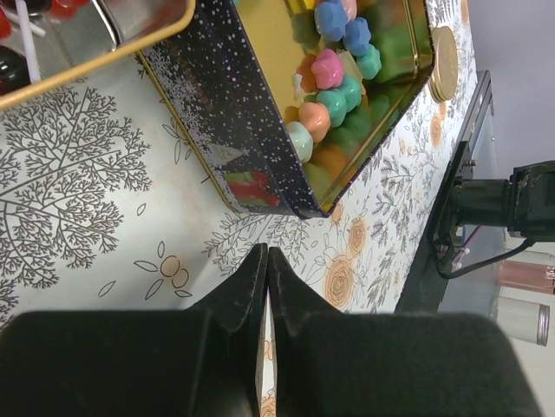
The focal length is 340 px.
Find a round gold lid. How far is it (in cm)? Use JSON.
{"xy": [444, 80], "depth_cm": 38.8}
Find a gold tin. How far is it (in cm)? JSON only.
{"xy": [170, 29], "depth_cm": 8.7}
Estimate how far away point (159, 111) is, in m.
0.14
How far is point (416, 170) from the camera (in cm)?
36.4
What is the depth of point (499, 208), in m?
0.41
